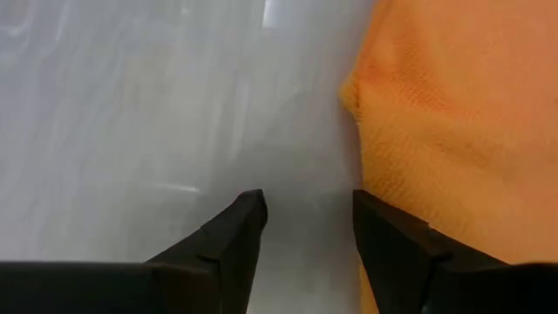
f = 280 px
### Checking: how far is point column 422, row 117 from my camera right now?
Point column 422, row 117 sits about 10.3 cm away.

### How far is point column 377, row 111 from where the picture was taken?
Around 10.1 cm.

### What is the distance between the camera and point column 540, row 235?
Depth: 10.4 cm.

### Where along the depth axis is point column 507, row 90, counting from the camera?
Looks like 10.6 cm.

### Camera-to-point column 150, row 185 range?
It's 9.5 cm away.

### What depth would a depth sensor at the camera report for point column 18, row 214?
Estimated at 9.0 cm.

